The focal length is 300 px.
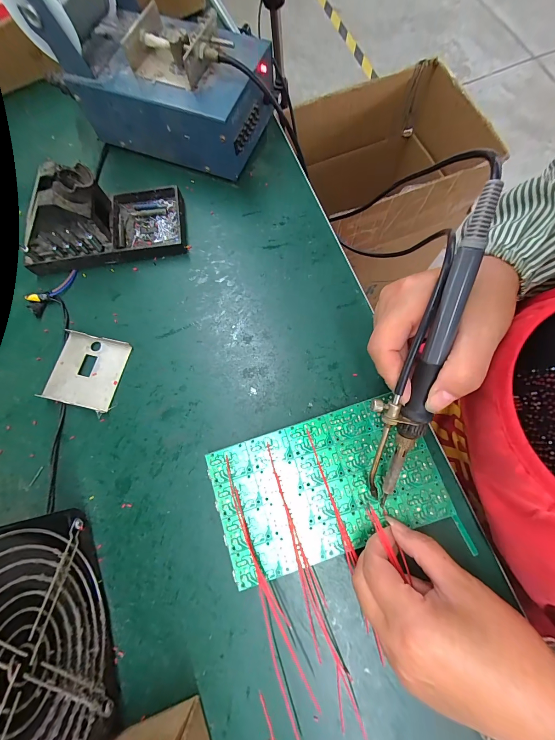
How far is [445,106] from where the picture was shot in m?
0.726

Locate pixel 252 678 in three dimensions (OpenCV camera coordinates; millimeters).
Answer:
(-19, 231, 224)

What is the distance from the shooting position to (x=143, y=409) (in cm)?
28.0

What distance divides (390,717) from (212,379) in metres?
0.291

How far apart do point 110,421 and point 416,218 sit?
66.7 centimetres

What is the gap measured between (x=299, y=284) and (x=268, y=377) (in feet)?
0.341

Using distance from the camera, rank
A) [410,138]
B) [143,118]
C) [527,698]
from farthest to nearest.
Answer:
[410,138]
[143,118]
[527,698]

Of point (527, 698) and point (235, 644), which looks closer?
point (527, 698)

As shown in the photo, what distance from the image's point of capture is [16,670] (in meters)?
0.162

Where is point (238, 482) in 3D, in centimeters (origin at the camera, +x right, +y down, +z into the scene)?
(-3.2, 9.2, 24.5)

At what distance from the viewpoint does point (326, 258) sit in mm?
313

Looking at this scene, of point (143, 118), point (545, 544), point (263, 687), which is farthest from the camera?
point (143, 118)

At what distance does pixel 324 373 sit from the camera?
280 mm

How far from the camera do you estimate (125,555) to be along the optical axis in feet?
0.814

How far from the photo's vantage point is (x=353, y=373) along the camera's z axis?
27.8 cm

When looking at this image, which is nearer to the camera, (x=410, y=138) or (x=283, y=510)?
(x=283, y=510)

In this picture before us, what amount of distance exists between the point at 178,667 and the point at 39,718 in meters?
0.092

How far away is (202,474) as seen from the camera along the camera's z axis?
263 mm

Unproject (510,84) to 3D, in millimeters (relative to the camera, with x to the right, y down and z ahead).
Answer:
(1213, -1486, 1557)

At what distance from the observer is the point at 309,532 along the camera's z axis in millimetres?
233

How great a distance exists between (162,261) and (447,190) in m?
0.547

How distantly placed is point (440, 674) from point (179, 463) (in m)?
0.217

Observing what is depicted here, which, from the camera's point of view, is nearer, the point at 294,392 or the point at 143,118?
the point at 294,392
